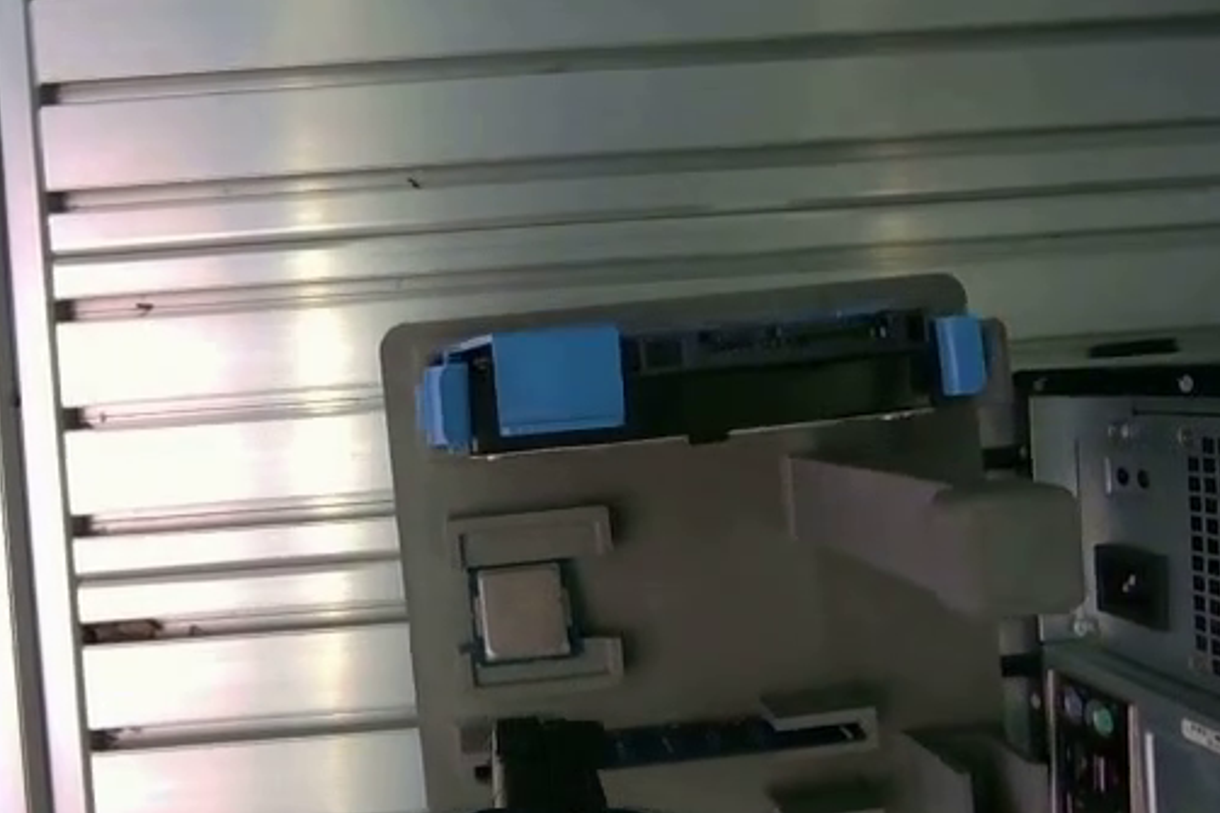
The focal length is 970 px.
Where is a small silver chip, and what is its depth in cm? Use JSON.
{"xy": [522, 605], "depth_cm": 34.1}
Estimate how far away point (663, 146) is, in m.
0.357
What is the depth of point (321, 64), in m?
0.355
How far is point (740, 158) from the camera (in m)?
0.359
